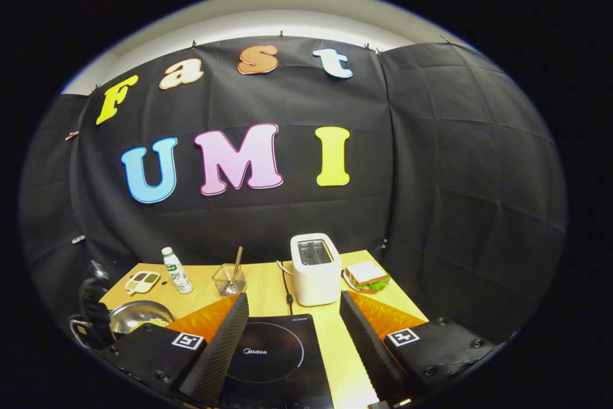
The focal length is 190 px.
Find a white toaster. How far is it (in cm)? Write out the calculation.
Position in the image: (315, 256)
Edge pixels: (293, 271), (341, 266)
Apparent size = sqrt((341 - 293)^2 + (271 - 266)^2) = 48 px
Physical size: about 12.1 cm
Depth = focal length * physical size / apparent size = 190 * 12.1 / 48 = 47.9 cm
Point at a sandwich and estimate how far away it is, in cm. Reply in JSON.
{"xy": [369, 278], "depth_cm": 49.6}
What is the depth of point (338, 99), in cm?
78.0
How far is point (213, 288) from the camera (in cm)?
60.0
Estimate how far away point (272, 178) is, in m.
0.827
